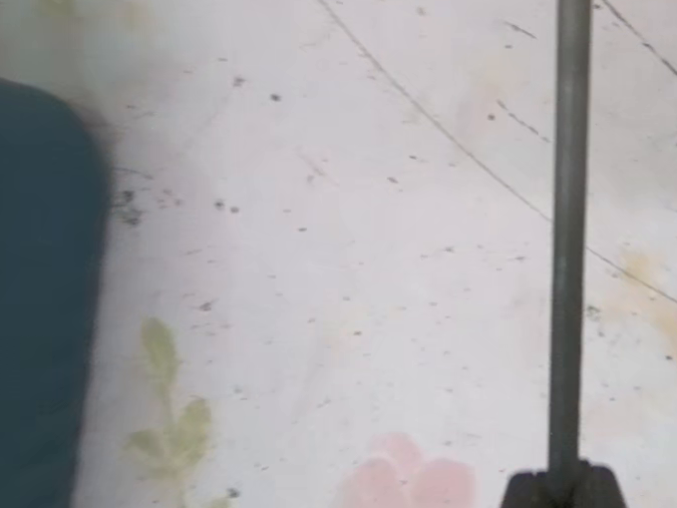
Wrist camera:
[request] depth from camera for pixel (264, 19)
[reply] 263mm.
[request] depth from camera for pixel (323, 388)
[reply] 260mm.
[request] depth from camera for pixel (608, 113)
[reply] 204mm.
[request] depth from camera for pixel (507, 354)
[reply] 227mm.
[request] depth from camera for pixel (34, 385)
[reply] 281mm.
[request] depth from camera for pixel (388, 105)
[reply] 242mm.
